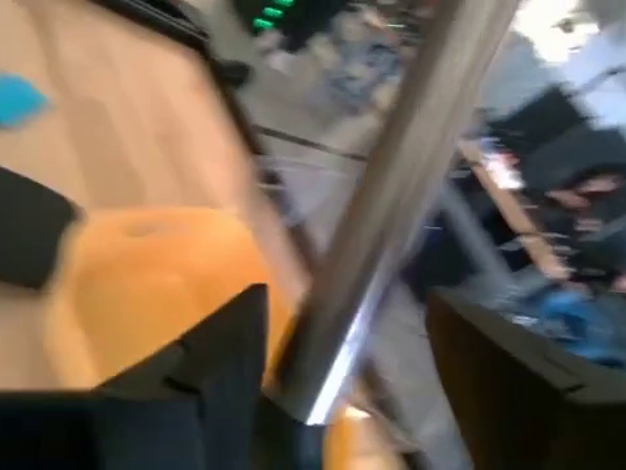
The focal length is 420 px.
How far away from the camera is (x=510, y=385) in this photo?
0.071 metres

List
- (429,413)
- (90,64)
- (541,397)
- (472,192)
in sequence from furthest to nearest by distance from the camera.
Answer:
(472,192) > (429,413) > (90,64) > (541,397)

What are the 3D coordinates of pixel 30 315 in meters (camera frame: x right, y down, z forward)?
(-0.171, 0.049, 0.255)

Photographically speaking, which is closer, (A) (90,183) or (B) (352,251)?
(B) (352,251)

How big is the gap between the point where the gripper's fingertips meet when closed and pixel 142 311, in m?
0.247

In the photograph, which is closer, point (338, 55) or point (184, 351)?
point (184, 351)

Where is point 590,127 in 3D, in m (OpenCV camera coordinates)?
(2.000, -0.777, 3.032)

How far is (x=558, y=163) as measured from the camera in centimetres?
309.3

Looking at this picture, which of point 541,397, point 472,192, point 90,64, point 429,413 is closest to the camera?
point 541,397

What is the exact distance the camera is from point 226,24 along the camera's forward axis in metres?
3.096

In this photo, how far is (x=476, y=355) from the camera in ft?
0.267

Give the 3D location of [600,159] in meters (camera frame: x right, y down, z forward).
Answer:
(2.039, -0.532, 2.982)

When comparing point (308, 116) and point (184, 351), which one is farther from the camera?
point (308, 116)

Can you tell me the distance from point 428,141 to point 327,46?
3479mm

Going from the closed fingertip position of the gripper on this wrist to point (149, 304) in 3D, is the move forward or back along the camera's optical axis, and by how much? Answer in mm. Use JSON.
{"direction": "forward", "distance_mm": 209}

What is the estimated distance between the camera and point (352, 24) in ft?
10.322

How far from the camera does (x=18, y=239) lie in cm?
25.4

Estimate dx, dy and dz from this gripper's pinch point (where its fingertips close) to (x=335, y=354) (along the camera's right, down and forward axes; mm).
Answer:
(-5, 9, -14)

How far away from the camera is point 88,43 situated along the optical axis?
43.8cm

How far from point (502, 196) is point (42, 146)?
3121mm

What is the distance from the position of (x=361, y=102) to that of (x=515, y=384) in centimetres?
363.7

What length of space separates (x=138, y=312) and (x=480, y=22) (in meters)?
0.291

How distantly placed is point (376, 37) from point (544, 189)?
1.684 meters

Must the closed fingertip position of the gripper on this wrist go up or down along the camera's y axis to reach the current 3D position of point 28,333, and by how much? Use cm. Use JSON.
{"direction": "down", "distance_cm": 4.1}

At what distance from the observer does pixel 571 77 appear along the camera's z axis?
3273 millimetres

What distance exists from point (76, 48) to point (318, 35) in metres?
3.133

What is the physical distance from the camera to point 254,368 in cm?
9.0
